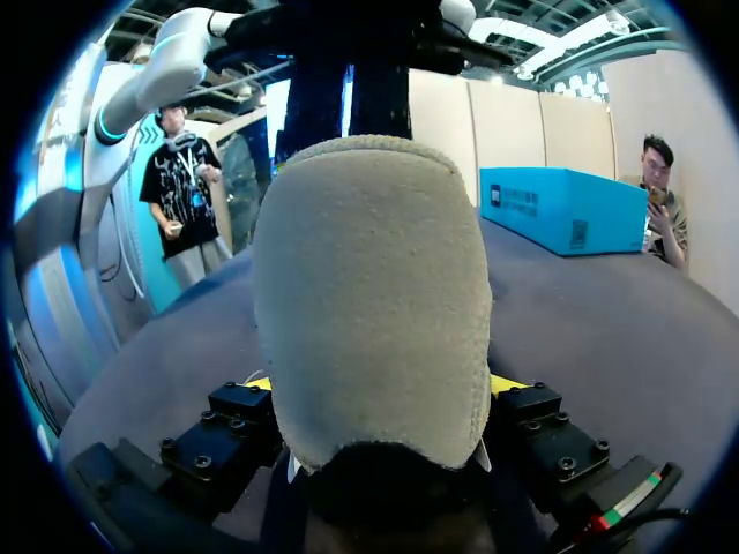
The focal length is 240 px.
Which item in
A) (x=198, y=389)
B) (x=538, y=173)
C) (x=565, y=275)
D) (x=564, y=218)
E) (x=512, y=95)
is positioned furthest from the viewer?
(x=512, y=95)

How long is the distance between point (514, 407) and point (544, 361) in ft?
0.344

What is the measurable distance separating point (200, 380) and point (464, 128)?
2.312m

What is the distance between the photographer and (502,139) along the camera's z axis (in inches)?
69.83

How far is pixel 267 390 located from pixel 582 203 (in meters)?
0.439

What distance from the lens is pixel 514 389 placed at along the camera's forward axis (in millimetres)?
76

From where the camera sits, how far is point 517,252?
1.139ft

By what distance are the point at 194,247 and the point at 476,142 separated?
226.7 cm

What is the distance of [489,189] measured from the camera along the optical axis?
1.806ft

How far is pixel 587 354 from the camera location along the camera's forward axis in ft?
0.434

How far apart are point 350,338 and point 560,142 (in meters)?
2.723

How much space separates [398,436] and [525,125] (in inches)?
104.01

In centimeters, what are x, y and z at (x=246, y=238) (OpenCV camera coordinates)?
(-138.9, -45.4, 211.4)

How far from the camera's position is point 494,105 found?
1.636 meters

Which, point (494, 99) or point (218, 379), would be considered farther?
point (494, 99)

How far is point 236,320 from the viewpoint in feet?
0.751

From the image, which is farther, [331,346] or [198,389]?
[198,389]

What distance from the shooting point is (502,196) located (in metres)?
0.483

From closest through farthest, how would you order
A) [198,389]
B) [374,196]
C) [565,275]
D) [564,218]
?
1. [374,196]
2. [198,389]
3. [565,275]
4. [564,218]

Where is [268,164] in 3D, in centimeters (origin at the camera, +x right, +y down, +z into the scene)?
(-108.8, -110.7, 187.2)

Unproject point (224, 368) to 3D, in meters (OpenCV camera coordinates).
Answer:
(-0.132, 0.069, 0.158)

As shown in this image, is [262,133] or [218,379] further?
[262,133]

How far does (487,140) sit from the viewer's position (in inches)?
70.39
